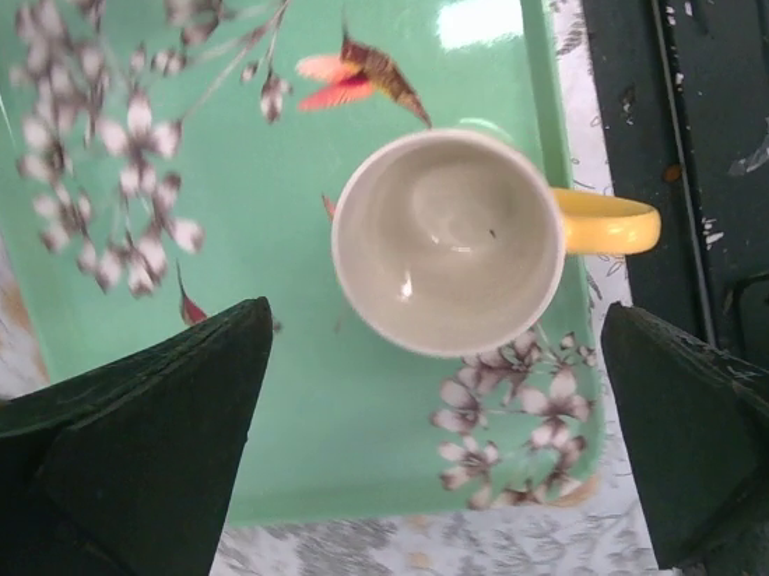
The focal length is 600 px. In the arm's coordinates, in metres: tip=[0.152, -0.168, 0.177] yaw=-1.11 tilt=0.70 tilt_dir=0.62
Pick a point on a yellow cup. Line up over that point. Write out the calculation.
Yellow cup: at (456, 229)
Spot straight below the gripper: (481, 226)
Offset right in the image: about -0.012 m
Offset up in the image: about -0.002 m
Image right, in the arm's axes = (cos(yaw), sin(yaw)) = (cos(-1.11), sin(-1.11)) = (0.445, -0.896)
Image up, in the arm's axes = (-sin(yaw), cos(yaw)) = (0.896, 0.445)
Move = offset right * image right + offset up * image up = -0.012 * (0.445, -0.896) + (-0.002) * (0.896, 0.445) = (-0.007, 0.010) m
Goal = tip + move = (0.152, -0.168) + (-0.007, 0.010) = (0.145, -0.158) m
Length of the move = sqrt((-0.007)^2 + 0.010^2) = 0.012 m
Already lined up (within 0.02 m)? 0.012 < 0.02, so yes
